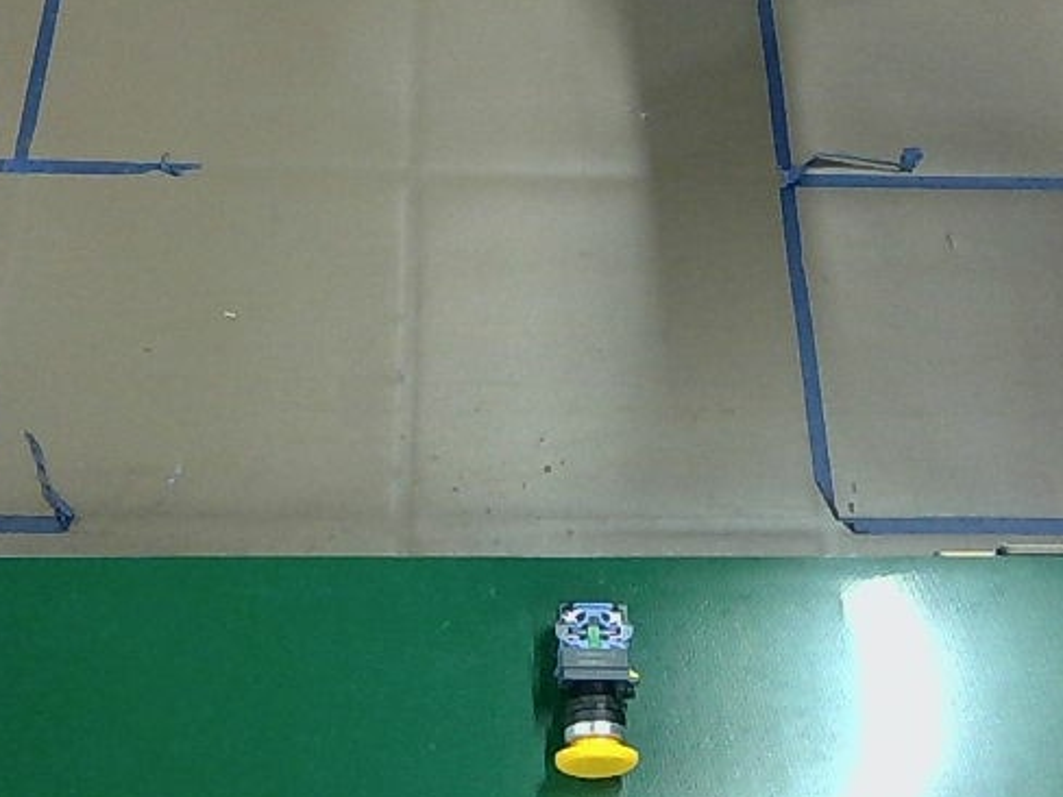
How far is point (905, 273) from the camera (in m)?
0.95
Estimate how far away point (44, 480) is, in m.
0.86
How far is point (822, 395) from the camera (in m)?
0.91
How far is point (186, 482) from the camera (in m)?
0.86
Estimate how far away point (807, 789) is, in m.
0.72
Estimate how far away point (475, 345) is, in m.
0.91
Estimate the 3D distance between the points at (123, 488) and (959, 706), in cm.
46.6
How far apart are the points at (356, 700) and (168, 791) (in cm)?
9.6
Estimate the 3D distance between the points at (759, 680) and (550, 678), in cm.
10.4
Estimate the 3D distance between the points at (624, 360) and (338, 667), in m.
0.27
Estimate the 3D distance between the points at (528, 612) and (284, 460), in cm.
18.9
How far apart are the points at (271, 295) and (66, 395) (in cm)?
13.3
